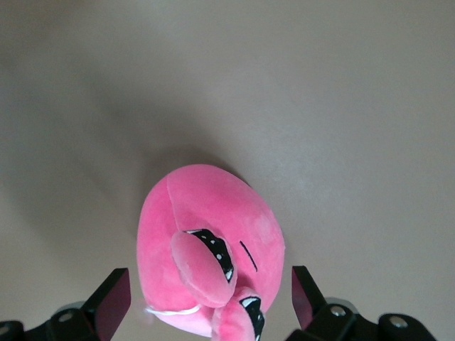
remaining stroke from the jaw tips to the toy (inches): 1.8
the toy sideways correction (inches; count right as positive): -0.1
